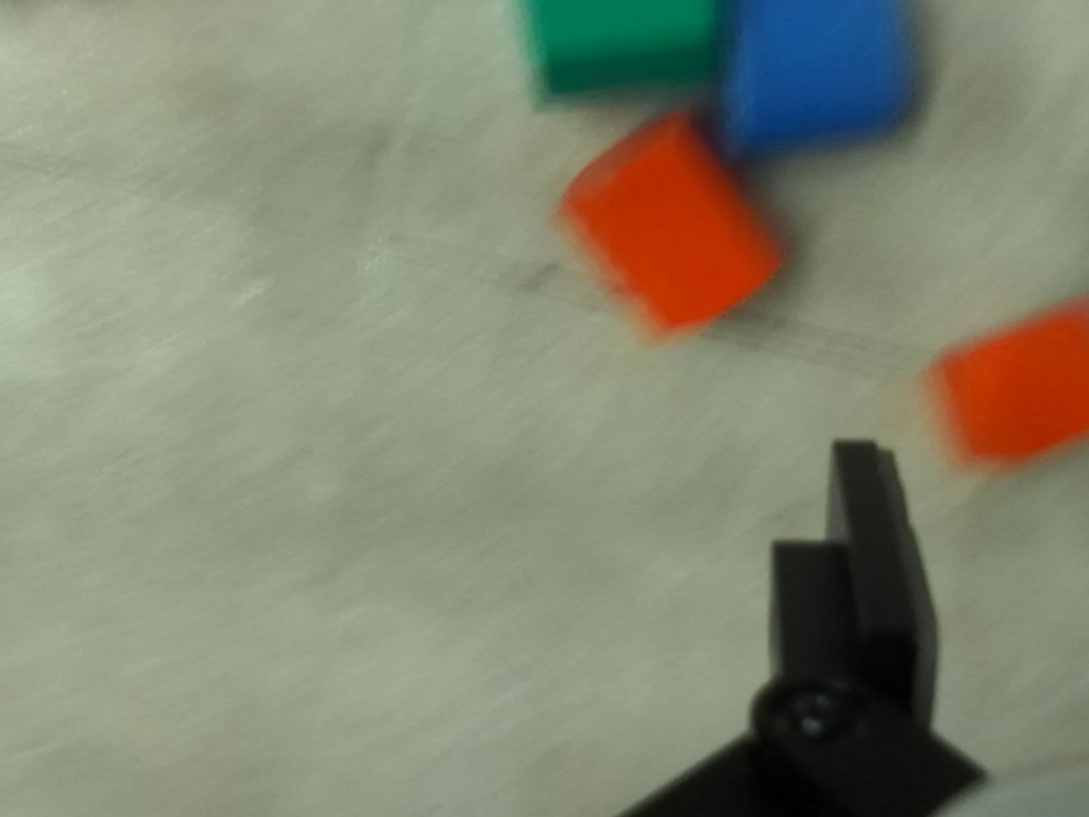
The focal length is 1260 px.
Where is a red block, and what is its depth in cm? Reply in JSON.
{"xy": [1042, 384], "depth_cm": 31.1}
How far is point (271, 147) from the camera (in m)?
0.290
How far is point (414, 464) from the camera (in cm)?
32.2
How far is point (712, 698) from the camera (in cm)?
36.2
